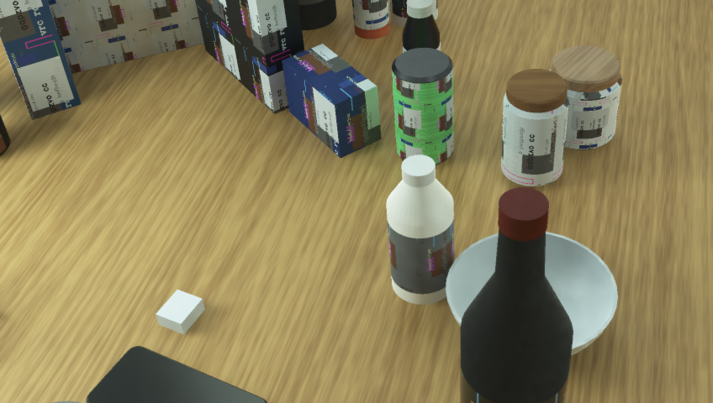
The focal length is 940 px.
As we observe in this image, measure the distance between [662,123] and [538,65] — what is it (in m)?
0.186

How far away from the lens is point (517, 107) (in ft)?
3.169

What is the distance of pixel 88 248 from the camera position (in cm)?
100.7

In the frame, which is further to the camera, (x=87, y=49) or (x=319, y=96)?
(x=87, y=49)

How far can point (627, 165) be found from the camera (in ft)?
3.423

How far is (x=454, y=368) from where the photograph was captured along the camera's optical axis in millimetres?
851

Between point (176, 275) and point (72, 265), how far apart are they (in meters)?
0.116

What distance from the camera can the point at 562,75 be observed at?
1.018 metres

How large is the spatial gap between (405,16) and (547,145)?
38.2 cm

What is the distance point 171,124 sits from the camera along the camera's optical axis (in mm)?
1166

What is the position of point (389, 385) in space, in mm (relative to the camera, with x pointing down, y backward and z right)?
(166, -842, 30)

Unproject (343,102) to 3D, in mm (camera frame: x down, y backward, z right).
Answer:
(-111, -1045, -15)

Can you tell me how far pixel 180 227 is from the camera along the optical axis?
1.022 meters

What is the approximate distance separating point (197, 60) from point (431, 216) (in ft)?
1.824

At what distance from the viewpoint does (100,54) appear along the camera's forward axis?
126.6 centimetres

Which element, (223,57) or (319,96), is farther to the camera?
(223,57)

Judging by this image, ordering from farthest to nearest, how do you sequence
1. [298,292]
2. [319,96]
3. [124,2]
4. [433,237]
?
[124,2] → [319,96] → [298,292] → [433,237]
